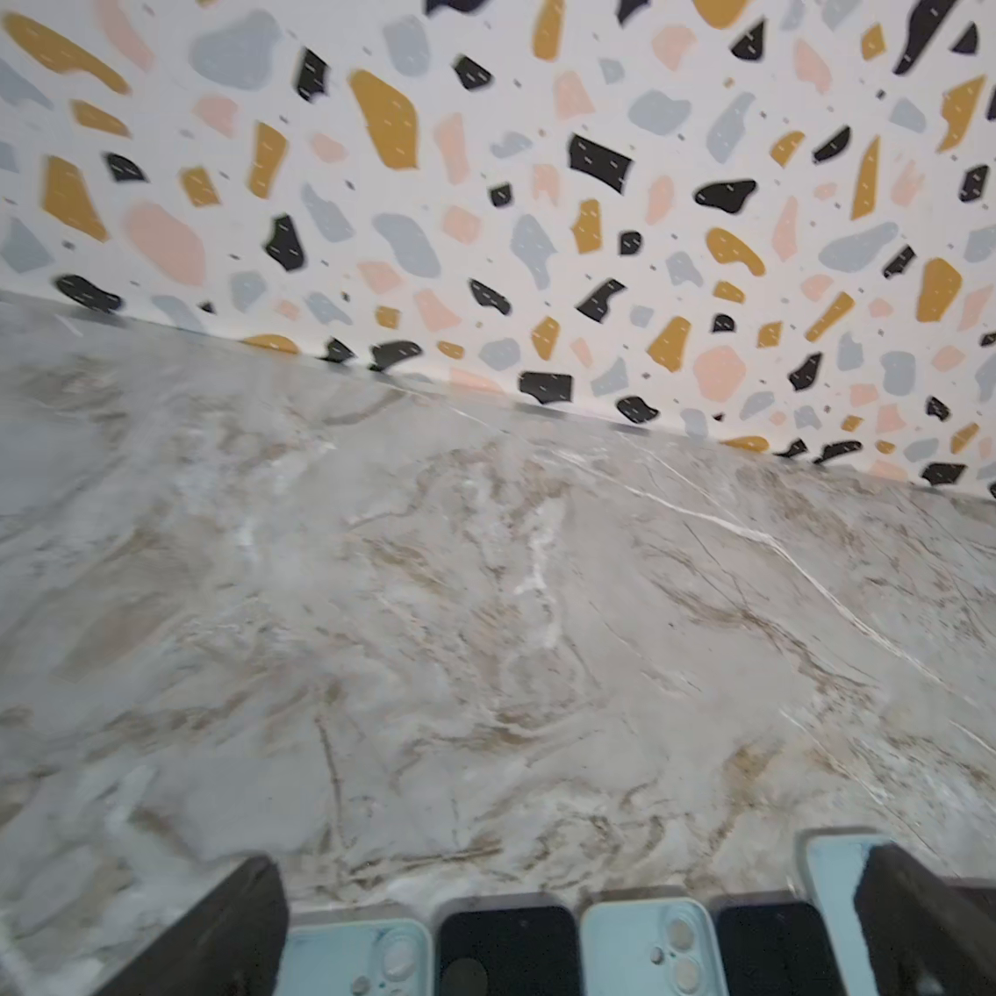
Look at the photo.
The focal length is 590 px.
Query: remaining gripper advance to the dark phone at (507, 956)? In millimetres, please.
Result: About 115 millimetres.
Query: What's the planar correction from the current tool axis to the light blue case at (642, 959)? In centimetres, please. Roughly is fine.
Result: Right 4 centimetres; down 23 centimetres.
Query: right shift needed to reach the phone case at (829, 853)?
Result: Yes.
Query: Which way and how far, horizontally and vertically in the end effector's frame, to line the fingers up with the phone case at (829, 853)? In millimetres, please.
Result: Right 170 millimetres; down 240 millimetres.
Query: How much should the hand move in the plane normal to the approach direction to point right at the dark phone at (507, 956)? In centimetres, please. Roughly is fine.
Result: Left 3 centimetres; down 20 centimetres.
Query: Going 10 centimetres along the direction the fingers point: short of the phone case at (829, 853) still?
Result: Yes.
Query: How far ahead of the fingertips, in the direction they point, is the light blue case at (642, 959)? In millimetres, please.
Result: About 126 millimetres.
